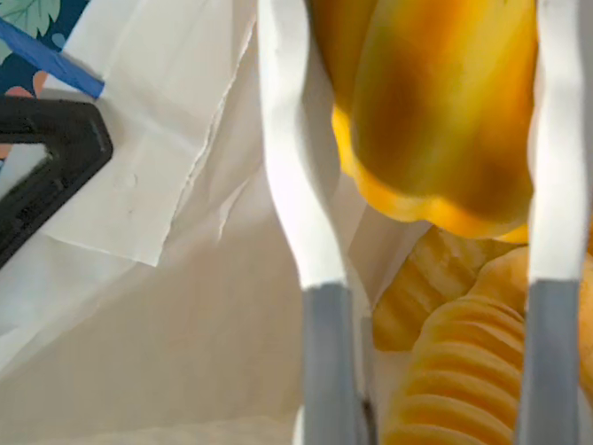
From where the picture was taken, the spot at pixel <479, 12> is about 10.5 centimetres away.
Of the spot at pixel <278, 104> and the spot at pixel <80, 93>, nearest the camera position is the spot at pixel <278, 104>.
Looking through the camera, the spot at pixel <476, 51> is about 10.6 centimetres away.
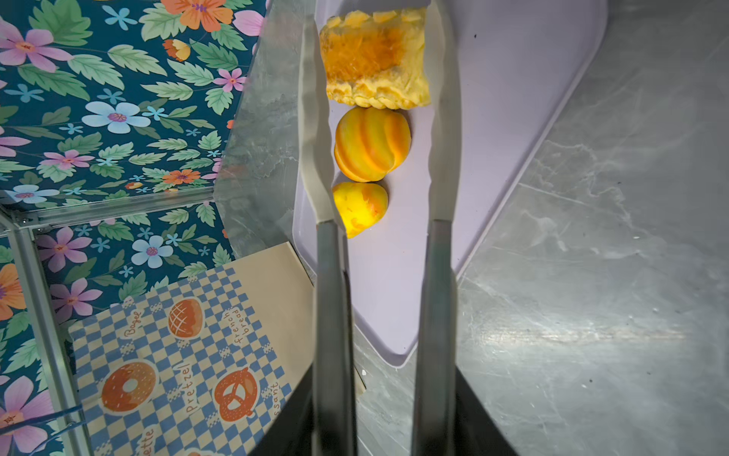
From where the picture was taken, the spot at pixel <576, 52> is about 15.2 centimetres away.
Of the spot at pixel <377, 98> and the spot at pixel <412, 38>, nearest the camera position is the spot at pixel <412, 38>.
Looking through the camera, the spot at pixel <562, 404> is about 20.7 centimetres away.
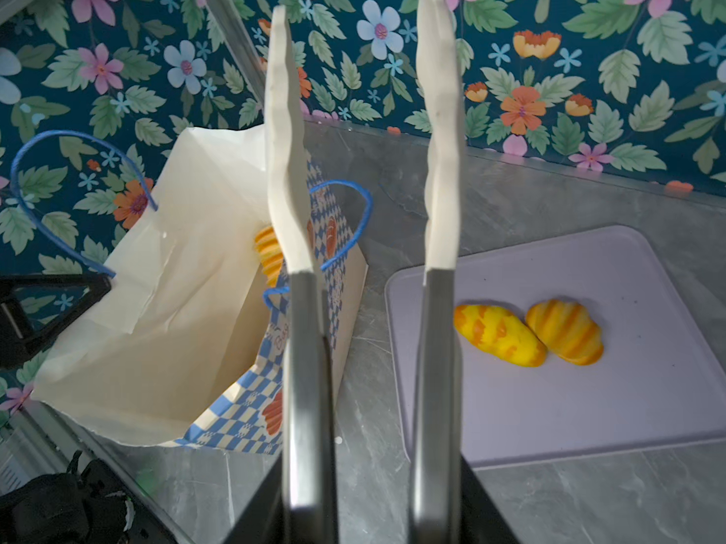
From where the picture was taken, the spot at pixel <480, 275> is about 50.6 centimetres away.
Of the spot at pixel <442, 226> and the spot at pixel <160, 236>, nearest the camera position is the spot at pixel <442, 226>.
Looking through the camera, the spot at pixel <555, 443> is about 39.2 centimetres away.
